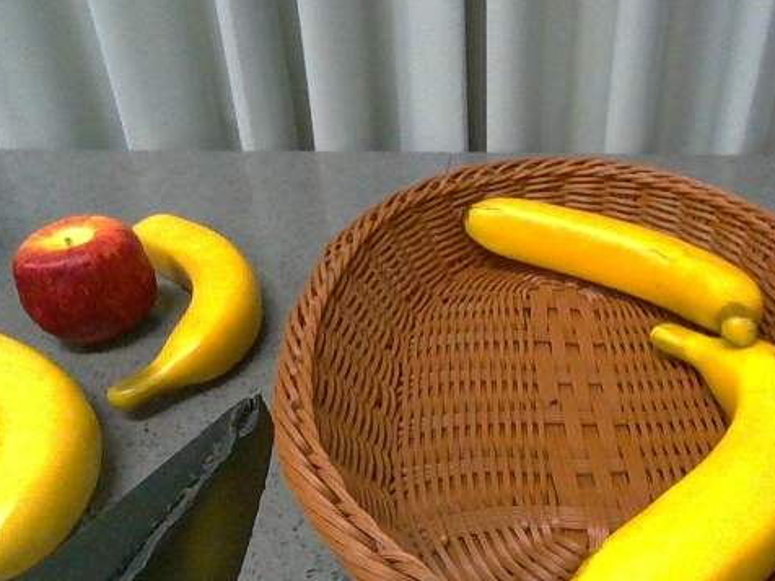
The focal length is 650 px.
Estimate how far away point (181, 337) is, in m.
0.337
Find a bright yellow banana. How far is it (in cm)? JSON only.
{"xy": [220, 324], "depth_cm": 34.5}
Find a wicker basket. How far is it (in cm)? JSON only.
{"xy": [481, 410], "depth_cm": 31.3}
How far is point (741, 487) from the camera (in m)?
0.226
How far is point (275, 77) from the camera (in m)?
0.636
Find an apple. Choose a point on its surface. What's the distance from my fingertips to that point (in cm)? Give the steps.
Where the fingertips would meet: at (512, 409), depth ≈ 10.0 cm
Apple: at (82, 270), depth ≈ 34.5 cm
Ahead = object depth − fingertip depth = 34.5 − 10.0 = 24.5 cm
Right of the fingertips ≈ -21.1 cm
Down from the fingertips ≈ -1.9 cm
Total distance = √(ahead² + right² + down²) = √(24.5² + (-21.1)² + (-1.9)²) = 32.4 cm
